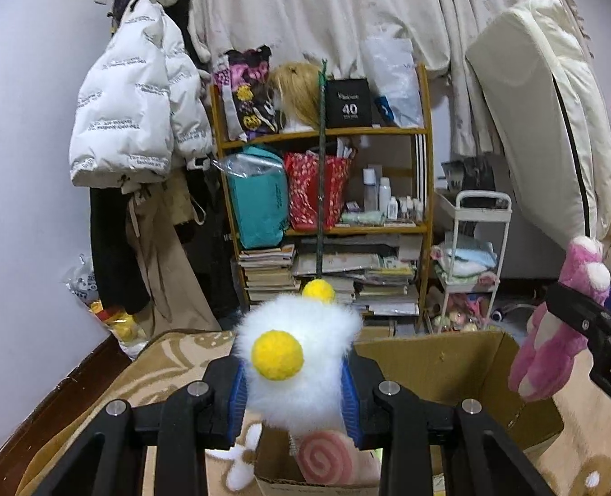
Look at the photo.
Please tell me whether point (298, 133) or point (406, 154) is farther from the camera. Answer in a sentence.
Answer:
As for point (298, 133) and point (406, 154), the farther away is point (406, 154).
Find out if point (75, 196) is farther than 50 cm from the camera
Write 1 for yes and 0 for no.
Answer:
1
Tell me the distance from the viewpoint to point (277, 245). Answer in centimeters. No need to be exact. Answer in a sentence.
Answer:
In this image, the depth of point (277, 245) is roughly 96 cm.
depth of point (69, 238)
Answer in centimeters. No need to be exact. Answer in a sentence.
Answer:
By my estimate, point (69, 238) is 78 cm from the camera.
